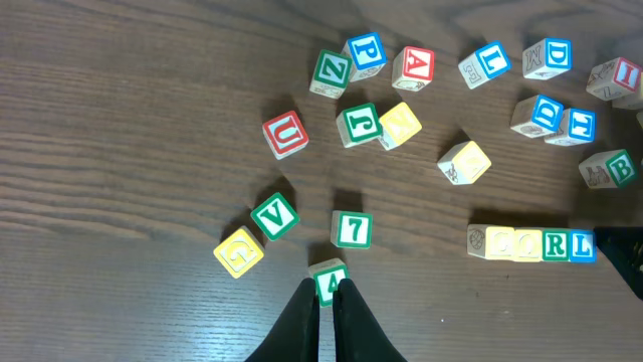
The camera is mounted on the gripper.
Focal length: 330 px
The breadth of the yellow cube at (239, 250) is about 0.033 m.
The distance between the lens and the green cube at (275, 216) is 0.271 m.
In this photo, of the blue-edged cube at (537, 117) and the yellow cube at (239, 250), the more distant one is the blue-edged cube.
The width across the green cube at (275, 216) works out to 0.030 m.
